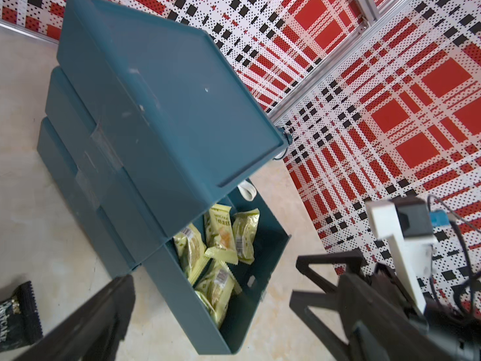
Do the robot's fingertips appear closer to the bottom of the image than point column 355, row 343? no
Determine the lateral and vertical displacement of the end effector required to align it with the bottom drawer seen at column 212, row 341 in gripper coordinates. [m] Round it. 0.02m to the left, 0.15m down
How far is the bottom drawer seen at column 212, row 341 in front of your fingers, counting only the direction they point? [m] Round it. 0.05m
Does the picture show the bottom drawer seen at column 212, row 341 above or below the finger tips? below
